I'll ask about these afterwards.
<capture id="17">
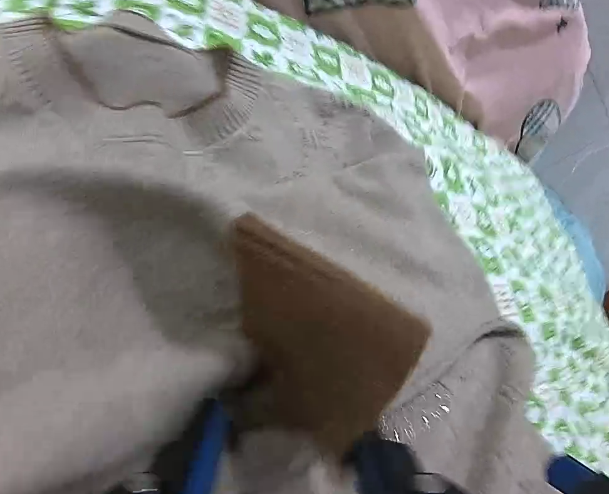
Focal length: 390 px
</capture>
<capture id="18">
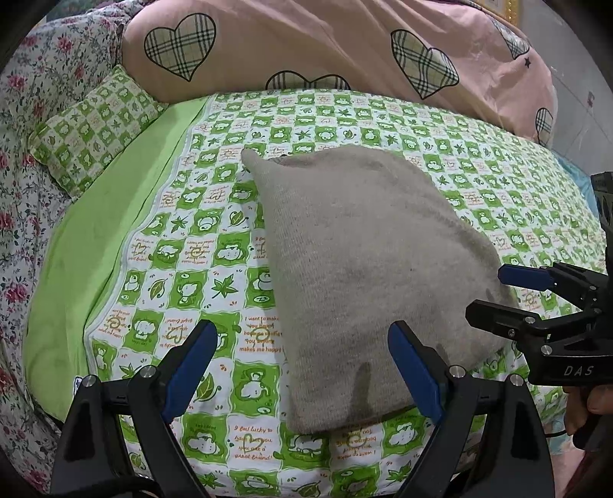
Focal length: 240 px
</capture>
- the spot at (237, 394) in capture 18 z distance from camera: 0.165 m
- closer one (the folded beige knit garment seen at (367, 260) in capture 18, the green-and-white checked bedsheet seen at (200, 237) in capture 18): the folded beige knit garment
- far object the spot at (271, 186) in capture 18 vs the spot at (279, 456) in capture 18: the spot at (271, 186) in capture 18
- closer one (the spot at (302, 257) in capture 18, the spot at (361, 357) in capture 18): the spot at (361, 357) in capture 18
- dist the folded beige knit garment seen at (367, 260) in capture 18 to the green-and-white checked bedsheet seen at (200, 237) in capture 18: 0.197 m
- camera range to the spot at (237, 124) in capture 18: 0.403 m
